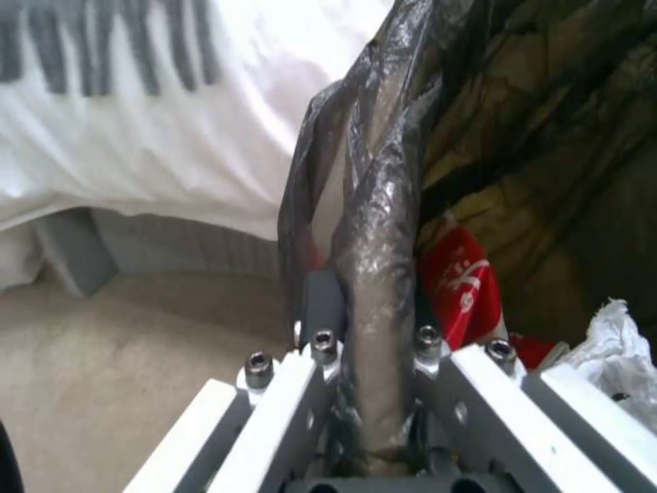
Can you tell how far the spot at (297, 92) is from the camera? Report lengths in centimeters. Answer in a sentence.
The spot at (297, 92) is at a depth of 35.7 centimeters.

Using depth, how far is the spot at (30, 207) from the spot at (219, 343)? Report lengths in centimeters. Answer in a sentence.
Between the spot at (30, 207) and the spot at (219, 343), the distance is 38.2 centimeters.

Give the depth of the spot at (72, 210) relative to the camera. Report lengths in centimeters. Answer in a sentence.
Seen from the camera, the spot at (72, 210) lies at a depth of 67.7 centimeters.

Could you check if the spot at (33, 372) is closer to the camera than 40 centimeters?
No.

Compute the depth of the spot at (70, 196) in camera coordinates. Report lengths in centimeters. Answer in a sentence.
Seen from the camera, the spot at (70, 196) lies at a depth of 58.7 centimeters.

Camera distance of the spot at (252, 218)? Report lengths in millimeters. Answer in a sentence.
The estimated depth of the spot at (252, 218) from the camera is 472 millimeters.

